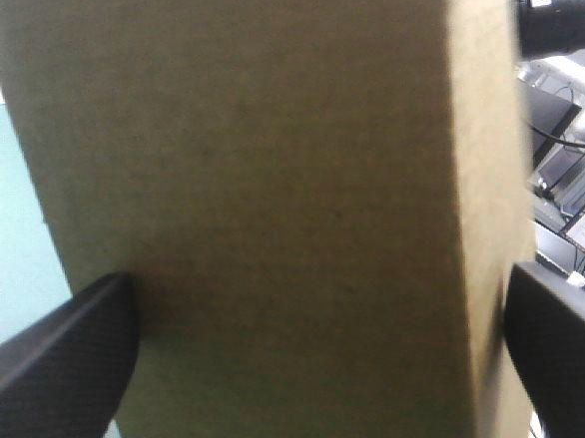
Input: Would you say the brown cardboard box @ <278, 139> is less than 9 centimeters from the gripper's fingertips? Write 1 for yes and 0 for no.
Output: 1
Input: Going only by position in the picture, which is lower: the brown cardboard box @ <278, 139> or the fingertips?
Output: the fingertips
